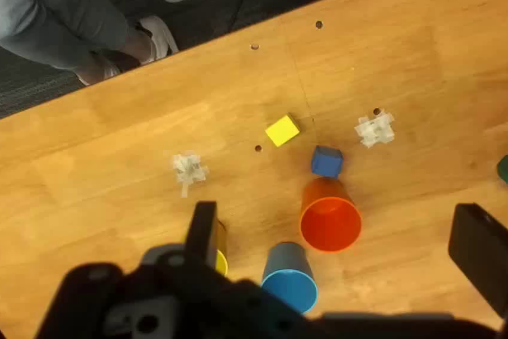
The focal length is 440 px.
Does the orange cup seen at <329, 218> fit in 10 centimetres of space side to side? Yes
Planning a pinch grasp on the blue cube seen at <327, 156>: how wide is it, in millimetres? I'd estimate 38 millimetres.
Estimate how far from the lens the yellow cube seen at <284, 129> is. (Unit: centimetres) I'd say 54.4 centimetres.
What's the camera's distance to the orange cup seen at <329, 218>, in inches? It's 23.9 inches away.
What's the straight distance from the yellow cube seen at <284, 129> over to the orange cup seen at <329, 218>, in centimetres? About 15.0 centimetres, straight-line.
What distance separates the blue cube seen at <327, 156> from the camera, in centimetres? About 55.3 centimetres from the camera.
